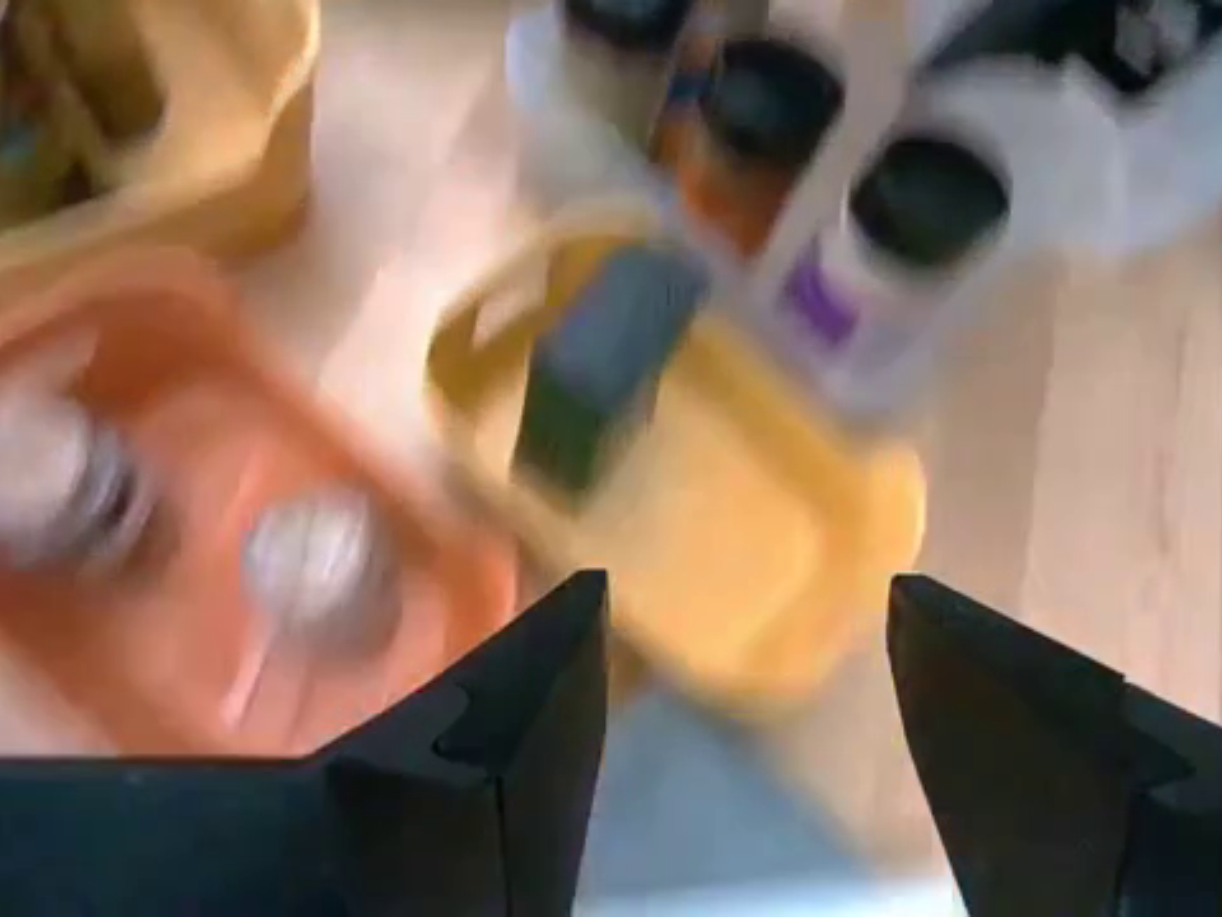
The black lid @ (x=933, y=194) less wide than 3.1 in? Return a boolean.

true

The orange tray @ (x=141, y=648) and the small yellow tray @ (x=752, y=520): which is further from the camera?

the small yellow tray

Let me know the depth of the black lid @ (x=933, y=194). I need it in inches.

approximately 9.4 in

